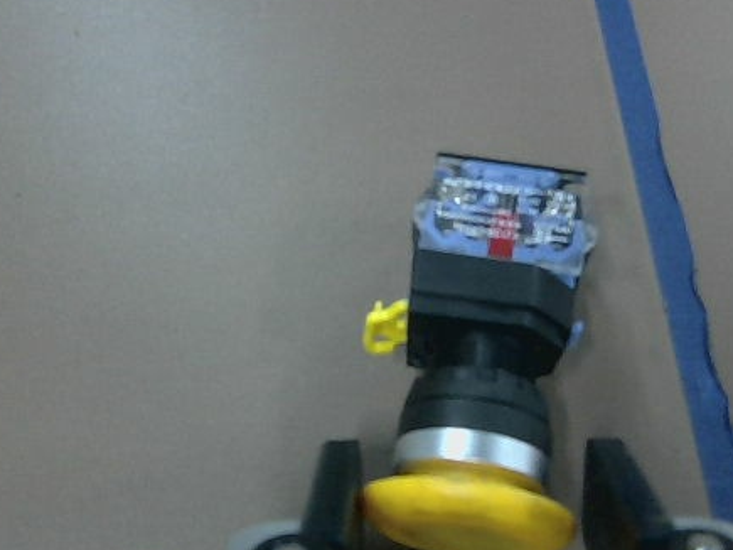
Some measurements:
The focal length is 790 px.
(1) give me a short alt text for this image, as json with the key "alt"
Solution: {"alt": "a yellow-headed push button switch on a brownish-grey surface between two dark gripper fingers, with a blue strip to the right"}
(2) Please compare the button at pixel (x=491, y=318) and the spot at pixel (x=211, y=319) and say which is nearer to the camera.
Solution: The button at pixel (x=491, y=318).
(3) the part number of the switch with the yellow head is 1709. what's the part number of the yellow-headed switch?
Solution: its part number is 1709.
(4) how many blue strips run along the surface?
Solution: just one
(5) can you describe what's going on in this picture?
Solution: a push button switch with a yellow mushroom-shaped head and a black body is lying on a plain brownish-grey surface, with its head between two dark gripper fingers at the bottom edge. a strip of blue tape runs down the right side. the switch has a clear and blue contact block at its far end and a small yellow tab sticking out to the left.
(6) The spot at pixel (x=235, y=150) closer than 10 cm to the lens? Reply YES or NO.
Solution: NO.
